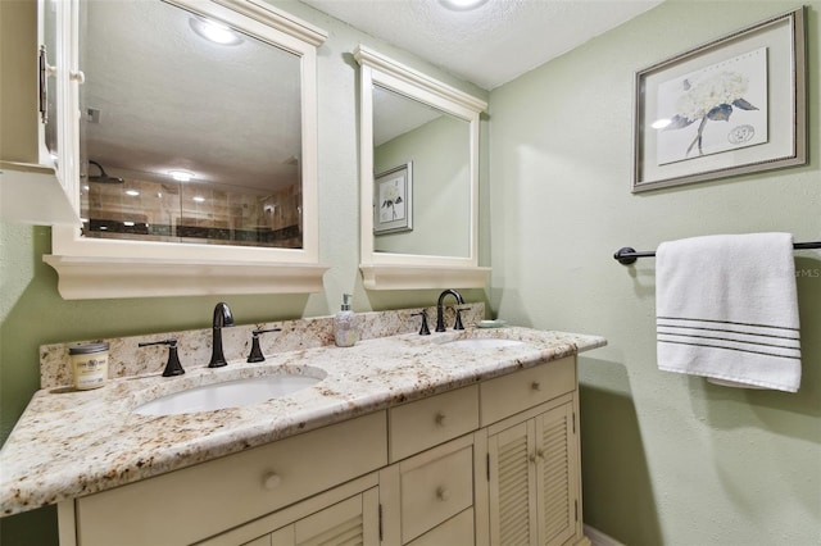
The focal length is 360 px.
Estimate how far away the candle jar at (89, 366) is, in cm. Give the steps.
Opposite edges: (88, 342), (88, 389)
Actual size: about 11.2 cm
Size in the image = 389 - 342 = 47 px
Depth = focal length * actual size / size in the image = 360 * 11.2 / 47 = 85.8 cm
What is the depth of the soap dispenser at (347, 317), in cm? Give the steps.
Opposite edges: (348, 293), (344, 347)
Actual size: about 19.0 cm
Size in the image = sqrt((348 - 344)^2 + (347 - 293)^2) = 54 px
Depth = focal length * actual size / size in the image = 360 * 19.0 / 54 = 126.7 cm
